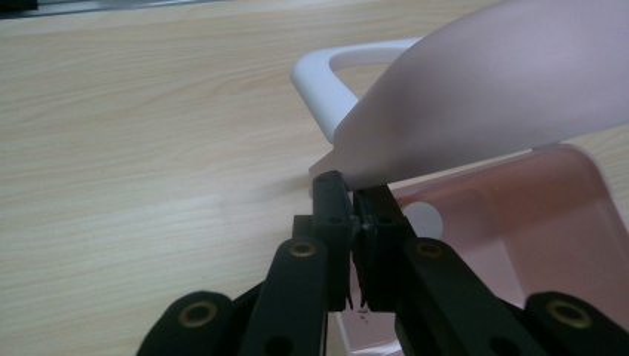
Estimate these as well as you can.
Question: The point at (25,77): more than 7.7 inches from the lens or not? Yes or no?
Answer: Yes

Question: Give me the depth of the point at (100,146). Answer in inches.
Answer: 12.3 inches or so.

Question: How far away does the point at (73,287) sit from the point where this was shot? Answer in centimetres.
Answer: About 28.2 centimetres.

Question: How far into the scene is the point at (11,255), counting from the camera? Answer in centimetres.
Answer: The point at (11,255) sits about 28.1 centimetres away.

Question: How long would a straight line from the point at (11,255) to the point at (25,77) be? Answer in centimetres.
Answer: I'd say 17.2 centimetres.

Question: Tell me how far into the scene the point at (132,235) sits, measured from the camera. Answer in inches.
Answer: The point at (132,235) sits about 11.7 inches away.

